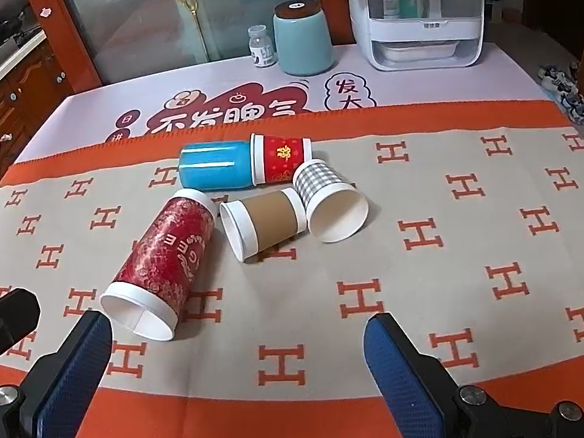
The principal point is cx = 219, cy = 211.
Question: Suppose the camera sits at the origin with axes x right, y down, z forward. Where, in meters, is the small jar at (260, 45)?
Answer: (0.047, -0.373, 0.736)

